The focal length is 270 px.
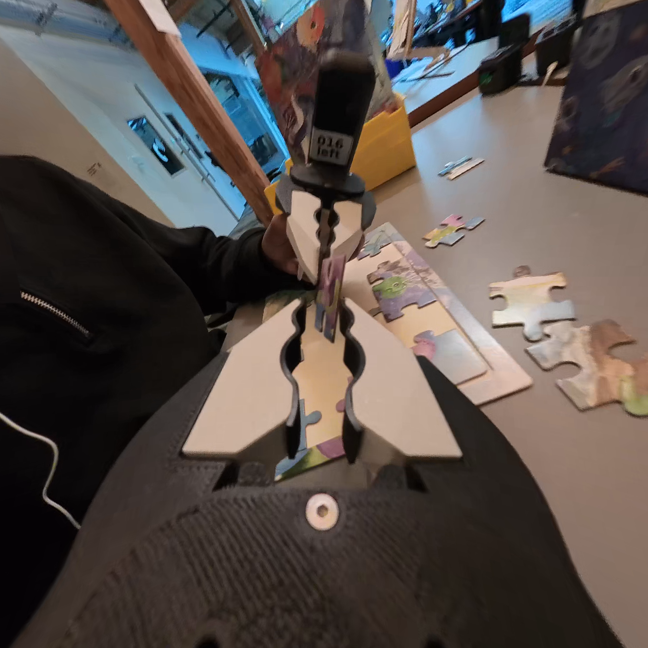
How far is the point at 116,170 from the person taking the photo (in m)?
3.038

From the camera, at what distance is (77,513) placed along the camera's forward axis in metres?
0.225

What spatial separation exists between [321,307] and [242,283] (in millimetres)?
295

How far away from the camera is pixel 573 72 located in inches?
9.38

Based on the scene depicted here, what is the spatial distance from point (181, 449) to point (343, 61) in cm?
26.7

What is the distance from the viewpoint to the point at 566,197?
0.246 metres

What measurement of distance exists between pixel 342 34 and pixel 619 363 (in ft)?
1.963

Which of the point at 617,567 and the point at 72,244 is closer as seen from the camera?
the point at 617,567

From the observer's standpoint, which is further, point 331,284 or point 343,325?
point 331,284

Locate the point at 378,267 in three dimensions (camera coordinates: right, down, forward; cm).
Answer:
(6.5, -6.7, 32.3)

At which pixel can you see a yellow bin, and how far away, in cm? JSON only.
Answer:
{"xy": [385, 140], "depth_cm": 45.8}

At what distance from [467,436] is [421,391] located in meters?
0.016

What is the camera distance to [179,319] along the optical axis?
35.6 cm

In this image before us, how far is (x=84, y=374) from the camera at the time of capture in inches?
10.41

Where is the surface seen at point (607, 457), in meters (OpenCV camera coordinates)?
(0.128, 0.060, 0.122)

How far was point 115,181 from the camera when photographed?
3.097m

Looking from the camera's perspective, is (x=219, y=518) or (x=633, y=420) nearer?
(x=219, y=518)

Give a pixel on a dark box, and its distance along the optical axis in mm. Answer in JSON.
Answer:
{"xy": [606, 105], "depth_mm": 218}

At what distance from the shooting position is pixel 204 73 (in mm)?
4777
